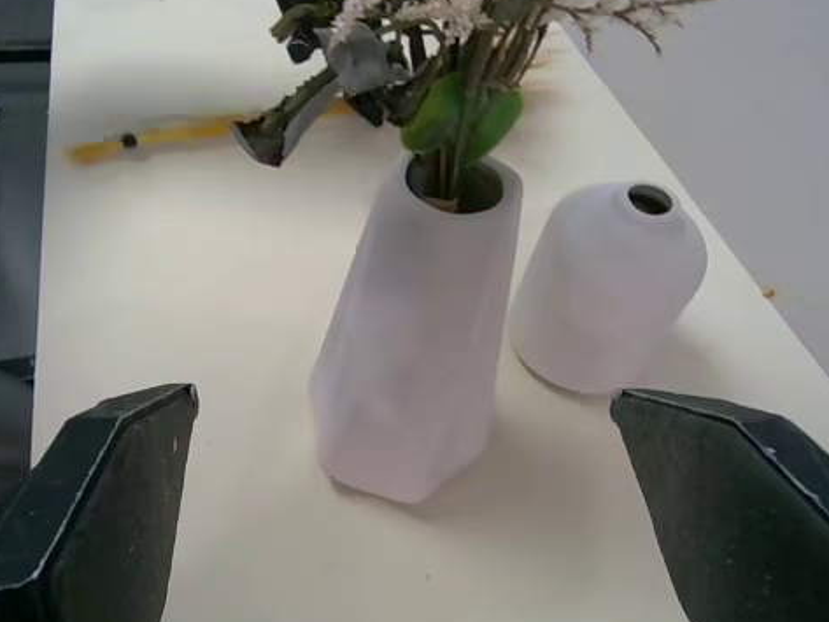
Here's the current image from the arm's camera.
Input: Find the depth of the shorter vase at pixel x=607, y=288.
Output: The shorter vase at pixel x=607, y=288 sits about 28.7 cm away.
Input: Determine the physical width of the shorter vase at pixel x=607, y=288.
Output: It's about 6.8 cm across.
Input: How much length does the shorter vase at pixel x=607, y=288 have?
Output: Around 10.1 cm, longest side.
